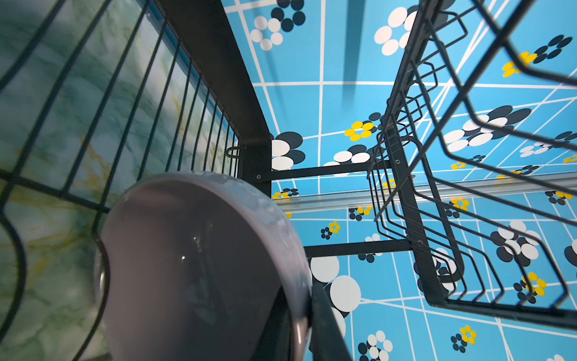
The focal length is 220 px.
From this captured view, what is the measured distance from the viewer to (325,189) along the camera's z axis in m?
0.606

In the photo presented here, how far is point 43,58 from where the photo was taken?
0.113 metres

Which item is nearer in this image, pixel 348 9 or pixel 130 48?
pixel 130 48

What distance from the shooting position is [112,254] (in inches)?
4.40

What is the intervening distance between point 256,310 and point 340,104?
0.315 m

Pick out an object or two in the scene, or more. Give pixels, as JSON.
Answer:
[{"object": "pale lilac bowl", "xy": [205, 269]}]

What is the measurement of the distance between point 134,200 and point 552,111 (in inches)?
24.80

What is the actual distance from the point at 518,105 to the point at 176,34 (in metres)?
0.532

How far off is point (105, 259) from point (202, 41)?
184 millimetres

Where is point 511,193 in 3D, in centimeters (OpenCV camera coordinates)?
(60.8, 3.3, 58.4)

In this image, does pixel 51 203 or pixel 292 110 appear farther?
pixel 292 110

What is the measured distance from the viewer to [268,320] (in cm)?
7.6

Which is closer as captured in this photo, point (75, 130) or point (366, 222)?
point (75, 130)

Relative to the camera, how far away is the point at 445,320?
1.625ft

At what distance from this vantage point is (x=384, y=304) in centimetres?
52.4

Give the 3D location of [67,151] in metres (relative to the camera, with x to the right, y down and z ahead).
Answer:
(-0.122, -0.015, 0.124)

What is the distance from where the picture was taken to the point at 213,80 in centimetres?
24.2

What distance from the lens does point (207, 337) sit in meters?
0.126
